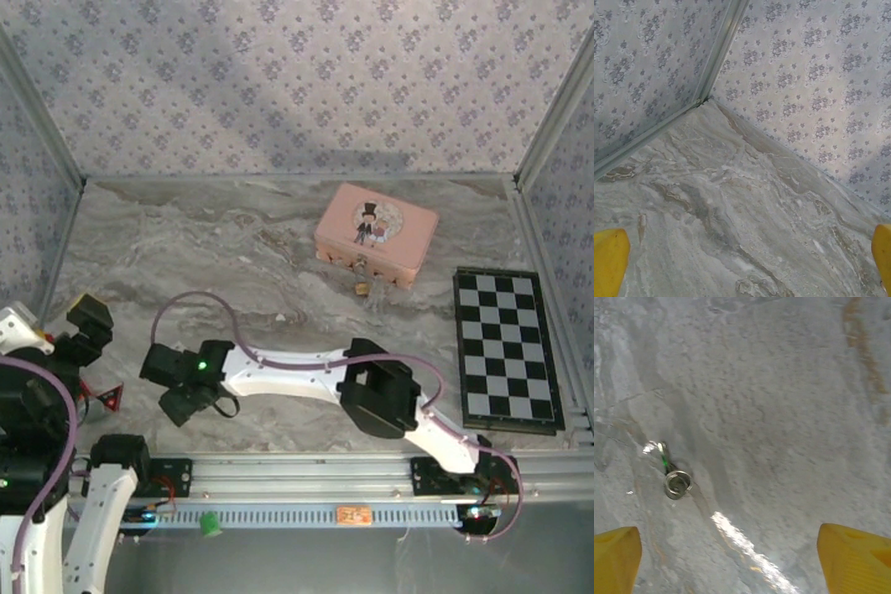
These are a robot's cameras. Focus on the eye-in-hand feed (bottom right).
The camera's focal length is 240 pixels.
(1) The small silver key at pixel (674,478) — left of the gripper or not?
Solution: Yes
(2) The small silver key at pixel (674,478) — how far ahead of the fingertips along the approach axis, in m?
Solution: 0.047 m
